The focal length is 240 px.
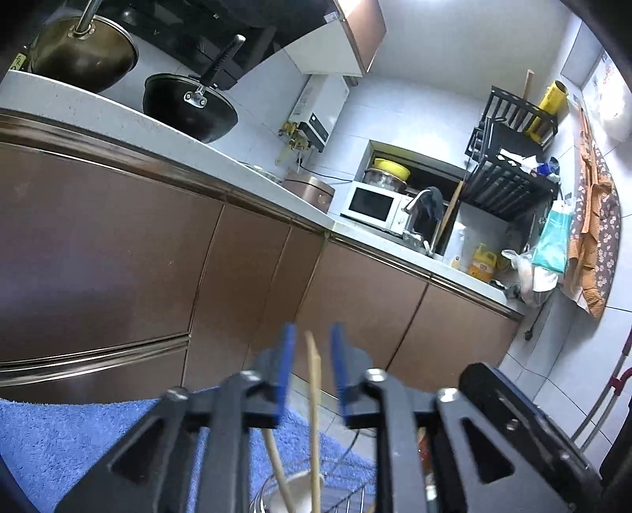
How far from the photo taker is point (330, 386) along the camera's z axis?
97.3 centimetres

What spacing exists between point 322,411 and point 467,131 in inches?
73.72

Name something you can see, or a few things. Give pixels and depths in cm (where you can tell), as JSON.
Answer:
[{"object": "wooden chopstick", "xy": [315, 395]}, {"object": "pale holder", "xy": [294, 495]}, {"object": "rack", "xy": [348, 462], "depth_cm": 24.5}]

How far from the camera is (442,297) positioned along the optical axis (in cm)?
80.5

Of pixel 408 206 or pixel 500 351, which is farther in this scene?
pixel 408 206

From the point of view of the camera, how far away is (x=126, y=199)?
0.254m

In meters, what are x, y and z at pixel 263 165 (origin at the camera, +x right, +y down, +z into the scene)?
(-0.275, -0.564, 1.262)

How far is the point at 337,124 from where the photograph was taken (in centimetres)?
151.9

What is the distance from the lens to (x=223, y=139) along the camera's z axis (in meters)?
0.952

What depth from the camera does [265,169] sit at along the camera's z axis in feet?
4.221

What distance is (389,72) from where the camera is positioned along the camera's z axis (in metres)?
1.388

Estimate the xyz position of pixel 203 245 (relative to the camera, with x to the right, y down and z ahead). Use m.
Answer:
(-0.209, -0.040, 0.430)

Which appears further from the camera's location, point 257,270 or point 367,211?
point 367,211

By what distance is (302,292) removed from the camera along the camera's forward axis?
988mm

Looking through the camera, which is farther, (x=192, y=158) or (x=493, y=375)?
(x=192, y=158)

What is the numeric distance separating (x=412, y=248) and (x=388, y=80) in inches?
52.11

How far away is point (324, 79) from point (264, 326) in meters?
1.385

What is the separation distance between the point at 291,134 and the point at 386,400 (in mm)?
1449
